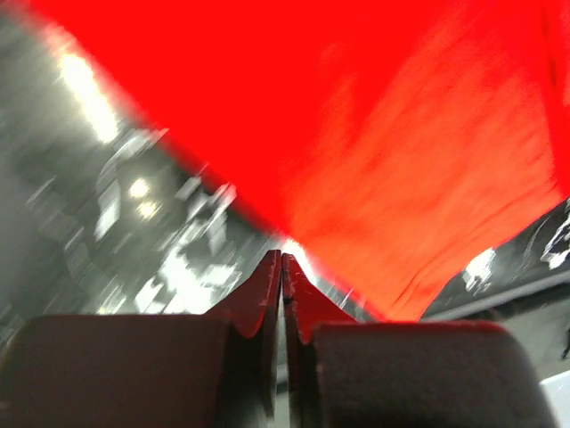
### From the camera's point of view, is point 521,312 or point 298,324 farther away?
The more distant is point 521,312.

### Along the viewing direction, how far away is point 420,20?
I'd say 120 millimetres.

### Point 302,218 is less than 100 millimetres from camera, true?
No

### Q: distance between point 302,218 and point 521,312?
I get 203 millimetres.

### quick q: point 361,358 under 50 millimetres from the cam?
Yes

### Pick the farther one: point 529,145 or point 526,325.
point 526,325

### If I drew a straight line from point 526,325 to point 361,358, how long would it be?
About 295 millimetres, straight-line.

